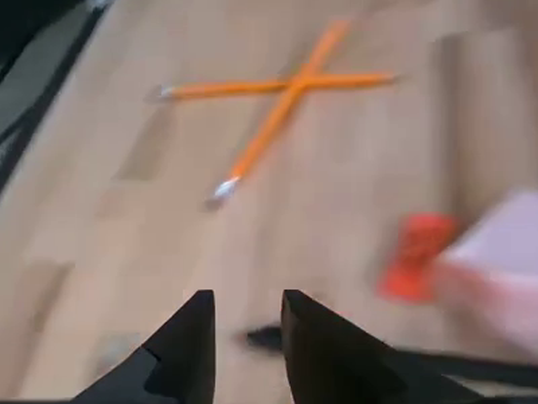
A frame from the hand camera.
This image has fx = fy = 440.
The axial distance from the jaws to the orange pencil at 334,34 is 26.8 cm.
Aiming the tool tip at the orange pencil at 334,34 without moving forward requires 8.2 cm to the right and 8.0 cm up.
